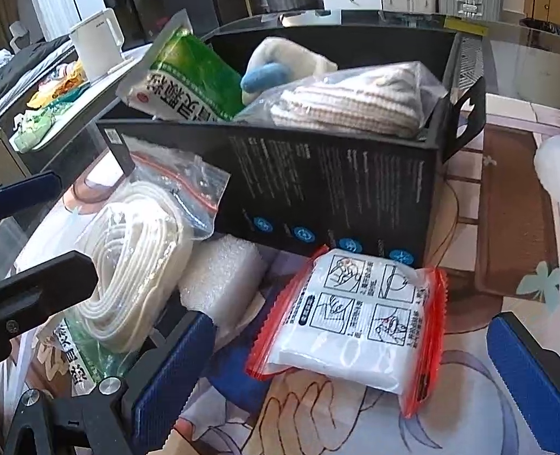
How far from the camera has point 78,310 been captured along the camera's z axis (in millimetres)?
137

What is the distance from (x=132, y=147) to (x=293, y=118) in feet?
0.322

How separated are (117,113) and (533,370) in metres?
0.223

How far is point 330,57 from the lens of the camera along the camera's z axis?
192mm

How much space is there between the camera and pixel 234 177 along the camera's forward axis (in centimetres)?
13.8

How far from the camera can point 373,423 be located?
0.345 feet

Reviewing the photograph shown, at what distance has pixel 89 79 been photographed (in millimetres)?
958

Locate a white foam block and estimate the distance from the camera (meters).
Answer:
[222,275], 0.138 meters

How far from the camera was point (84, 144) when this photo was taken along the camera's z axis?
34.6cm

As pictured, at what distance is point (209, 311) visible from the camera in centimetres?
13.2

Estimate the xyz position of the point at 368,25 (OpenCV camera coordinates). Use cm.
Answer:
(4.6, -11.9, 16.5)

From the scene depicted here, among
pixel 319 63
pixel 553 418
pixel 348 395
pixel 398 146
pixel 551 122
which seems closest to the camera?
pixel 553 418

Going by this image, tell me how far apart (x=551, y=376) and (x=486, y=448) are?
0.167 ft

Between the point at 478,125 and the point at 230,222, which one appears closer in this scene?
the point at 478,125

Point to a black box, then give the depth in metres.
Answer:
(335, 184), 0.113 metres

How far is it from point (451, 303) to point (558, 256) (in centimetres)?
6.5

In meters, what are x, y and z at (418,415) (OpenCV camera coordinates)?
(0.048, 0.070, 0.101)

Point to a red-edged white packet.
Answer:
[363,325]

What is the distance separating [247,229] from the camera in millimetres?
167

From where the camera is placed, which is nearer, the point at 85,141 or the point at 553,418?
the point at 553,418
